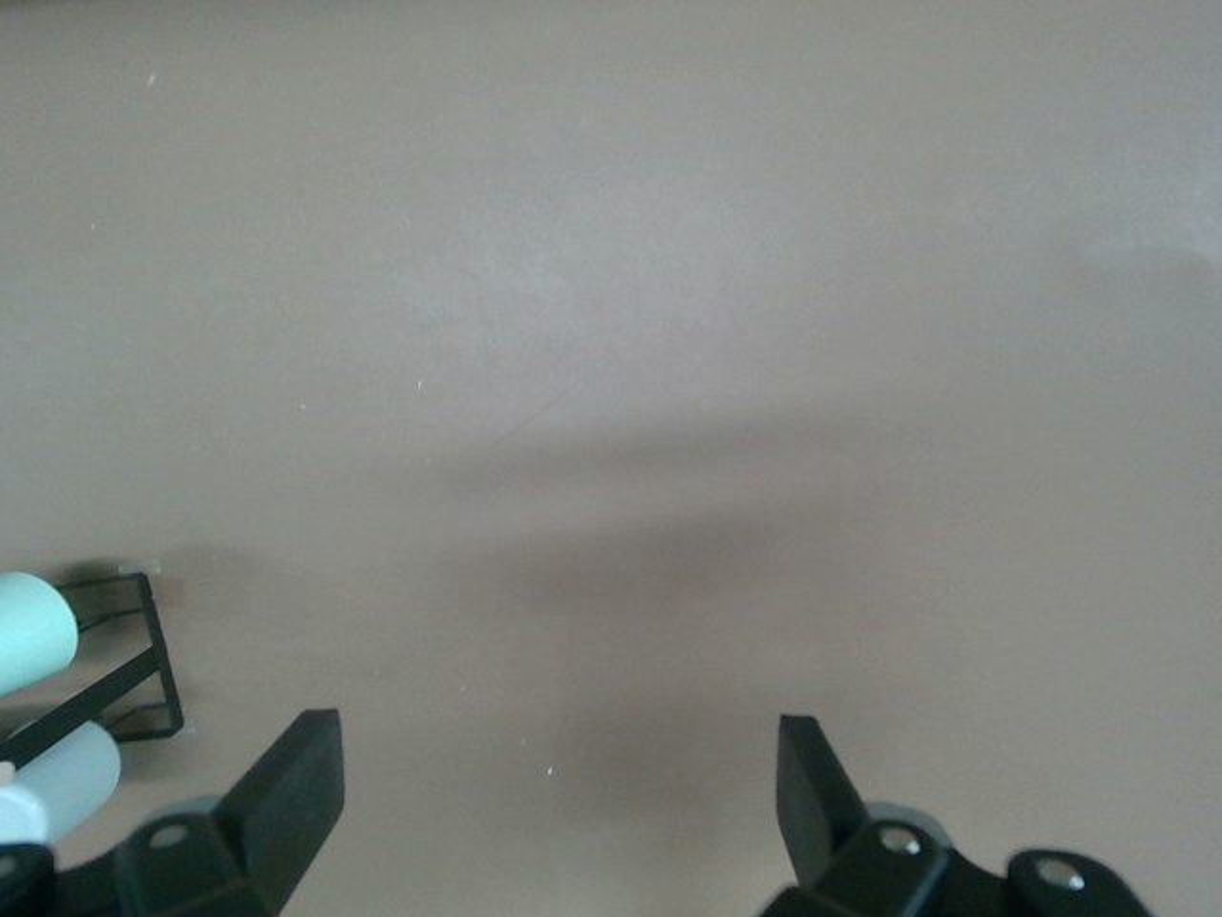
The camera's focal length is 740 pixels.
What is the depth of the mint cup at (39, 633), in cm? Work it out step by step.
True span ≈ 6.5 cm
Edges: (39, 577), (39, 681)
Span in the image = 681 − 577 = 104 px
Depth = focal length × true span / span in the image = 740 × 6.5 / 104 = 46.2 cm
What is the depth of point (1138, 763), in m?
0.614
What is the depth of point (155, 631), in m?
0.563
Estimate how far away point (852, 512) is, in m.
0.573
